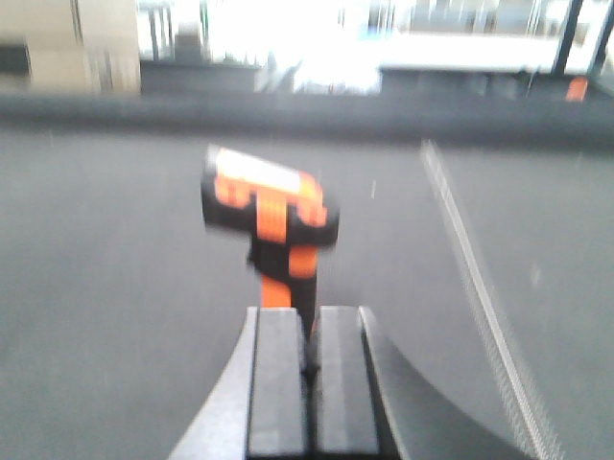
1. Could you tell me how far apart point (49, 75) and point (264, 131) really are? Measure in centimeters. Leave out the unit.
45.5
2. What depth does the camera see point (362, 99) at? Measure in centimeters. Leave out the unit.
111.0
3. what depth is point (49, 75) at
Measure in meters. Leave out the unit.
0.974
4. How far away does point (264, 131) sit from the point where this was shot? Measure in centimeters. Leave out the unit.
94.5
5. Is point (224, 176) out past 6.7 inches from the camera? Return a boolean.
True
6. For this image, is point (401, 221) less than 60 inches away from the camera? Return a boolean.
True
